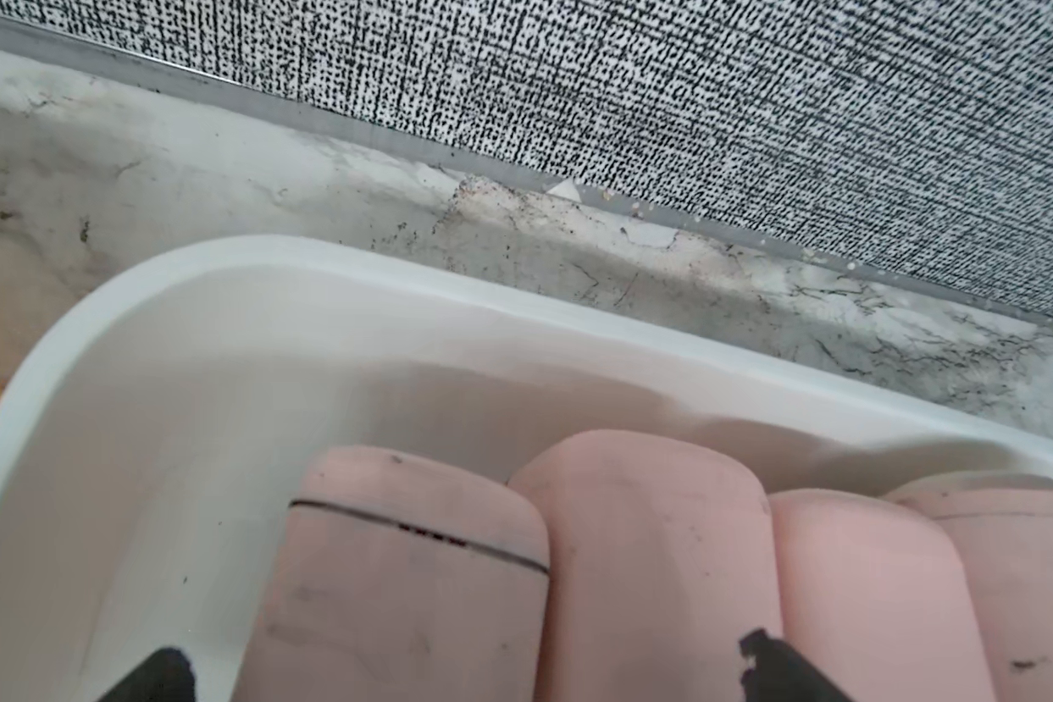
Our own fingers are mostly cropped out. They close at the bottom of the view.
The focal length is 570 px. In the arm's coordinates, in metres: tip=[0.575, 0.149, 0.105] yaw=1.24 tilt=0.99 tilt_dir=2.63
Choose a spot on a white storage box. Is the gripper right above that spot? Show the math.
White storage box: pixel (306, 339)
Spot straight below the gripper: (468, 685)
Gap right in the picture ≈ -0.036 m
Gap up in the picture ≈ 0.072 m
Picture right, in the arm's axes = (cos(yaw), sin(yaw)) = (cos(1.24), sin(1.24)) = (0.325, 0.946)
Picture up, in the arm's axes = (-sin(yaw), cos(yaw)) = (-0.946, 0.325)
Move = gap right × picture right + gap up × picture up = -0.036 × (0.325, 0.946) + 0.072 × (-0.946, 0.325) = (-0.080, -0.011) m
Goal = tip + move = (0.575, 0.149) + (-0.080, -0.011) = (0.495, 0.138) m
Distance to move = √((-0.080)² + (-0.011)²) = 0.081 m
Lined up (within 0.02 m)? 0.081 ≥ 0.02, so no
